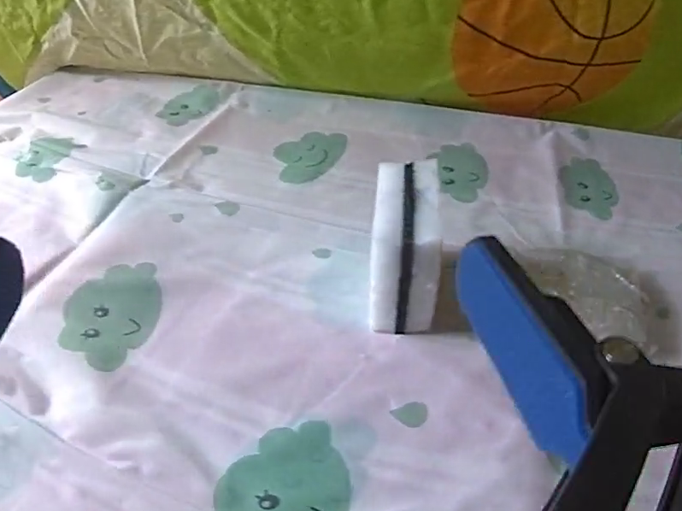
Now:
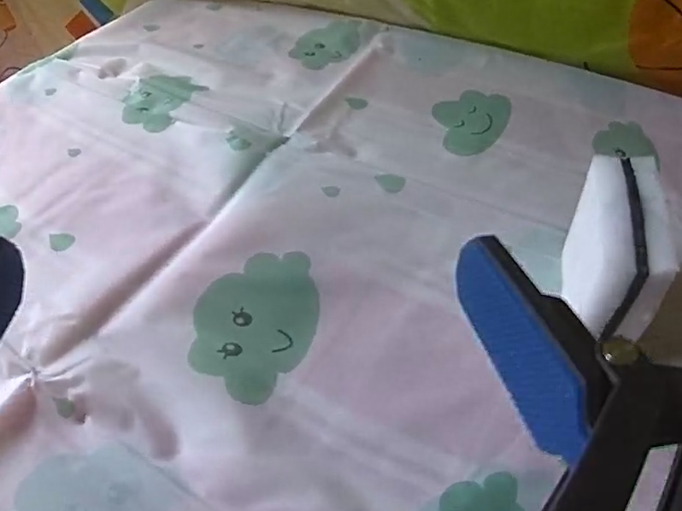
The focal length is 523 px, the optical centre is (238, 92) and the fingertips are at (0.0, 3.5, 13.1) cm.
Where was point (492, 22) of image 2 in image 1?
[331, 73]
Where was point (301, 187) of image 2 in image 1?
[153, 215]
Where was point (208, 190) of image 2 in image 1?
[80, 222]
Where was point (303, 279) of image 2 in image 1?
[150, 282]
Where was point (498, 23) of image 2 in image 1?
[336, 73]
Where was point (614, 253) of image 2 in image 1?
[381, 234]
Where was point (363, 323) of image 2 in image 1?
[198, 311]
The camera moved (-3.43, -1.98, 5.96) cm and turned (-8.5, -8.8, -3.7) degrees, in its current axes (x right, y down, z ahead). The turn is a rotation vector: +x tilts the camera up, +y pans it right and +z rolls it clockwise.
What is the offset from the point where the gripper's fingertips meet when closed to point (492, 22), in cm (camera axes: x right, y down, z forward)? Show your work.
Match in image 1: (331, 73)
Lens distortion: too large to triangulate
Estimated depth ≈ 30.8 cm
Right of the camera ≈ 16.4 cm
Down from the camera ≈ -4.5 cm
Offset = (right, down, depth) − fingertips = (16.4, -4.5, 30.8) − (0.0, 3.5, 13.1) = (16.4, -8.0, 17.7) cm
Would the fingertips close on that exact spot? no
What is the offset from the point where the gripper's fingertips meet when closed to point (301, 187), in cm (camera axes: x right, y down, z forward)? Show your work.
Match in image 1: (153, 215)
Lens distortion: small
Corrected for the turn = (153, 215) rotated by (8.5, 8.8, 3.7) degrees = (230, 131)
Parallax in x = 230 − 301 = -71 px
Pixels from centre = 230 − 238 = -8 px
Depth = (focal length × move right − pixels from centre × move ahead) / parallax = (523 × (-3.43) − (-8) × 5.96) / (-71) = (-1793.89 − (-47.68)) / (-71) = -1746.21 / (-71) = 24.6 cm
Right of the camera = (x − centre x) × depth / focal length = (301 − 238) × 24.6 / 523 = 3.0 cm
Down from the camera = (y − centre y) × depth / focal length = (187 − 92) × 24.6 / 523 = 4.5 cm
Offset = (right, down, depth) − fingertips = (3.0, 4.5, 24.6) − (0.0, 3.5, 13.1) = (3.0, 1.0, 11.5) cm
Would the fingertips close on that exact spot? no
